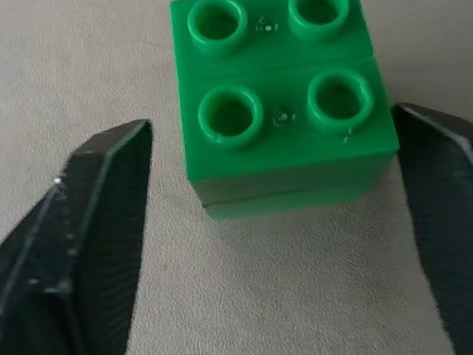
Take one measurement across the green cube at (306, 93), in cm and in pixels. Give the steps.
Actual size ≈ 3.4 cm
Endpoints: (180, 113), (383, 82)
Size in the image = √((383 - 180)² + (113 - 82)²) = 205 px
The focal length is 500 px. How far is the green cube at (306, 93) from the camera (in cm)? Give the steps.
Distance from the camera = focal length × actual size / size in the image = 500 × 3.4 / 205 = 8.3 cm
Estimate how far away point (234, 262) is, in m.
0.103
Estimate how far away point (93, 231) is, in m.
0.069
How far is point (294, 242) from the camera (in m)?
0.104
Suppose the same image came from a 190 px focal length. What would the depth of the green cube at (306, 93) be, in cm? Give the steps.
Distance from the camera = focal length × actual size / size in the image = 190 × 3.4 / 205 = 3.2 cm
